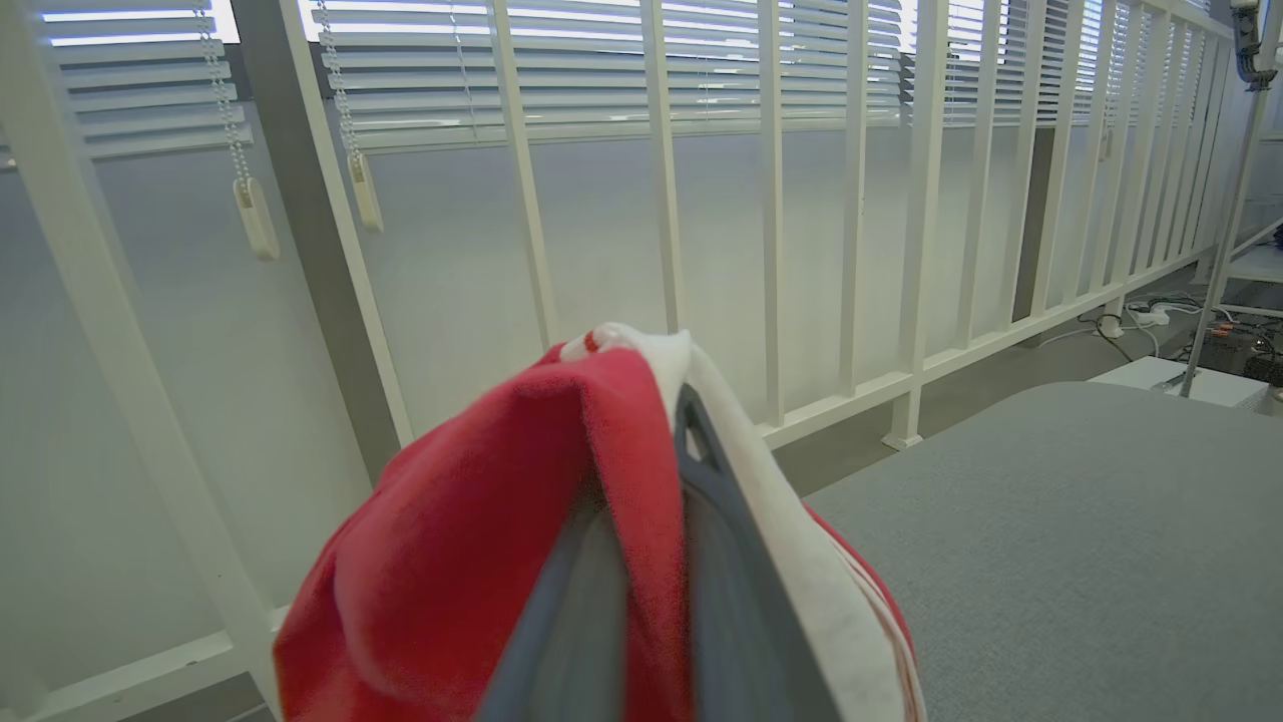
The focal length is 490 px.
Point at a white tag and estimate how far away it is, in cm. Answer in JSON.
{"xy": [252, 204], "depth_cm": 50.1}
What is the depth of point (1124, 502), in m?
0.411
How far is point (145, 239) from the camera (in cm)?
50.3
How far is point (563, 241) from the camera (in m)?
0.720
